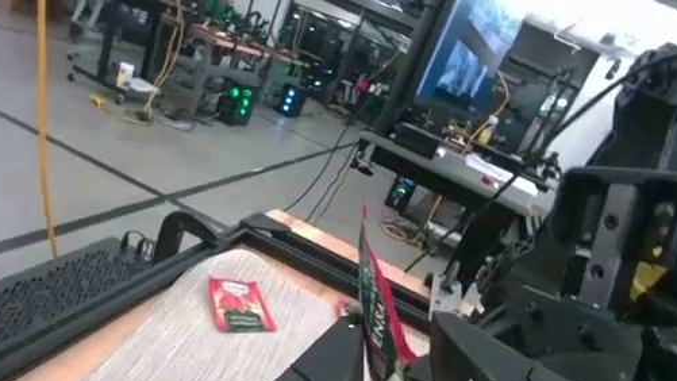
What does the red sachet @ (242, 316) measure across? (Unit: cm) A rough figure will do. 6
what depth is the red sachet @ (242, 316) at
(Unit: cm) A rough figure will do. 45
